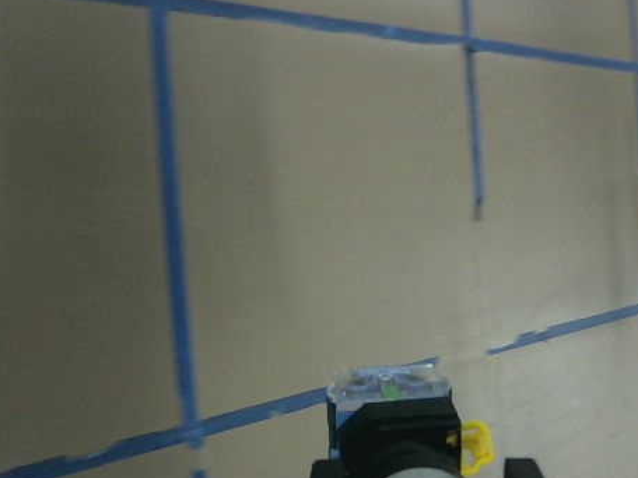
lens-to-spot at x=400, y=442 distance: 17 cm.
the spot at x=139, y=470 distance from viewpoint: 37 cm.
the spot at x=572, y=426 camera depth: 57 cm.
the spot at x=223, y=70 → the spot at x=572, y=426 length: 43 cm.
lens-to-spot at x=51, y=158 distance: 35 cm.
